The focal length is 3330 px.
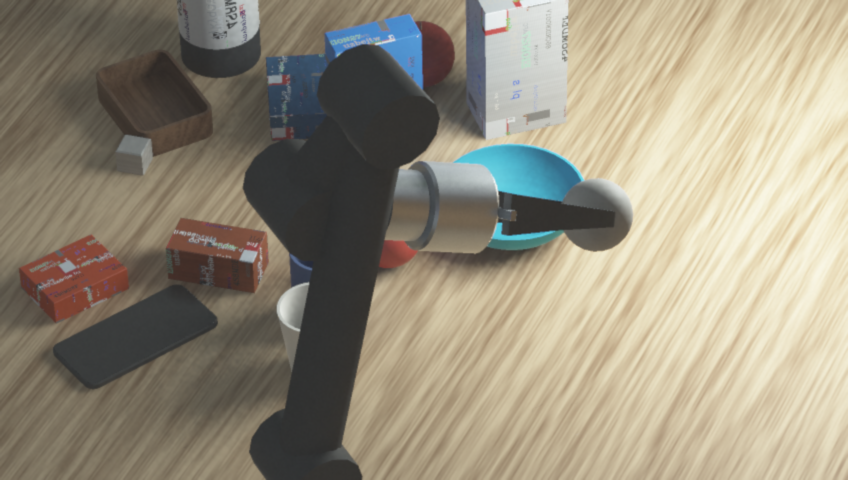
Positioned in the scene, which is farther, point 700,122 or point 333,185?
point 700,122

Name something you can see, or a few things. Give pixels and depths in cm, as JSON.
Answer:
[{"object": "ball", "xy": [603, 200], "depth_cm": 299.5}, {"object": "box", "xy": [294, 95], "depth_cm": 355.5}]

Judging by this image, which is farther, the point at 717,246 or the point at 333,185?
the point at 717,246

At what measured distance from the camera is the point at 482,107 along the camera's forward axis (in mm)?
3531

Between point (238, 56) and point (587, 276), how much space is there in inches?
19.67

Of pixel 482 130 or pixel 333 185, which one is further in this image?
pixel 482 130

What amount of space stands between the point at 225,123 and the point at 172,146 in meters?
0.070

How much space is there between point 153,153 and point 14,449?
452 mm

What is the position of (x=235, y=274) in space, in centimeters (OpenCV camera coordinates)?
(-19.0, 3.5, 335.8)

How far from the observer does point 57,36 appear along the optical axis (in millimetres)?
3695

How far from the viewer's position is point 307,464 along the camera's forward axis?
117.29 inches

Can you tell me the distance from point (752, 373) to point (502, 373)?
0.245 metres

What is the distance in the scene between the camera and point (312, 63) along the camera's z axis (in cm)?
359.6

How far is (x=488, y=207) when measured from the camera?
9.605 feet

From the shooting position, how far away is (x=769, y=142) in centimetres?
353.6

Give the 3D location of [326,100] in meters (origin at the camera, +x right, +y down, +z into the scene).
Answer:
(-0.082, -0.118, 2.807)

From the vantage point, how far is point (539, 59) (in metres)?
3.497

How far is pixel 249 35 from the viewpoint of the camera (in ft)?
11.866
